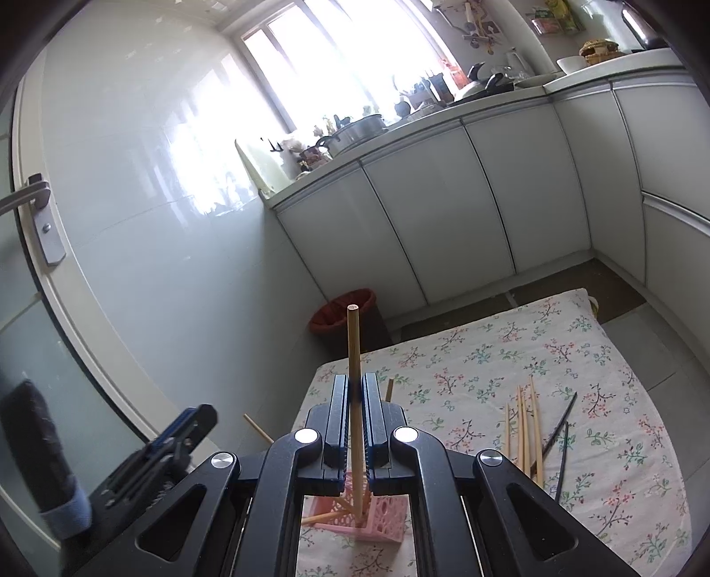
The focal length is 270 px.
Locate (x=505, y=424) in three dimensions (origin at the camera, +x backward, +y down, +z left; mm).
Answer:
(-307, 152, -200)

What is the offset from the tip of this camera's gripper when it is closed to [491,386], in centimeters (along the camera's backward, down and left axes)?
(-24.7, 7.8, -20.7)

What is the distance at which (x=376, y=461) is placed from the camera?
0.072 m

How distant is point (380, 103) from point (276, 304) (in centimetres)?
126.9

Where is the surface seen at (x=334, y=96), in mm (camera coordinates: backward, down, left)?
(-1253, -1279, 134)

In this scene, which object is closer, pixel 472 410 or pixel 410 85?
pixel 472 410

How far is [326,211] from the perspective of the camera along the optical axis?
3.226ft

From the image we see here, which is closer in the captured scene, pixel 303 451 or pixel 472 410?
pixel 303 451

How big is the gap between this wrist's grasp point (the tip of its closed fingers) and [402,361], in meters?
0.412

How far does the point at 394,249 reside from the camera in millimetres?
1018

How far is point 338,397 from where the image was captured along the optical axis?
0.335 ft

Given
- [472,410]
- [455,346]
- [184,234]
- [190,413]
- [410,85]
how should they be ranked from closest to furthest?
[190,413] < [472,410] < [455,346] < [184,234] < [410,85]

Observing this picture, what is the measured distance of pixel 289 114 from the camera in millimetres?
1342

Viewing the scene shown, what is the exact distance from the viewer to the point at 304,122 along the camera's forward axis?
4.468 feet

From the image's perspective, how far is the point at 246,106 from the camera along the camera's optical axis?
1039 mm

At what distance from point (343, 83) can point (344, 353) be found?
151.5cm

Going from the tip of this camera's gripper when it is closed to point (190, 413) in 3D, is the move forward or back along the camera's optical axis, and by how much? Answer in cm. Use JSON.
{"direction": "forward", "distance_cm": 3.4}

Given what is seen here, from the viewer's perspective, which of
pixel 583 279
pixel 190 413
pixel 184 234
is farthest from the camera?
pixel 583 279

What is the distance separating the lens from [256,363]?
713 mm

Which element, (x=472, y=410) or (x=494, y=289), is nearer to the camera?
(x=472, y=410)

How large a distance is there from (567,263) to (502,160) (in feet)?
1.711

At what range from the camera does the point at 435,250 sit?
38.90 inches

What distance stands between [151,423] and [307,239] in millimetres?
894

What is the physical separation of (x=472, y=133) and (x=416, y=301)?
70.4 cm

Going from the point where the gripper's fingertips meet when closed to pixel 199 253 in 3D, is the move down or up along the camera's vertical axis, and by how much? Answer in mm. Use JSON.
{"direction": "up", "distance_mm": 193}

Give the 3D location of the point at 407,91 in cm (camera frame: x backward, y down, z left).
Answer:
(-109.3, -118.3, -26.9)

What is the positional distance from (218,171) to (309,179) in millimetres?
337
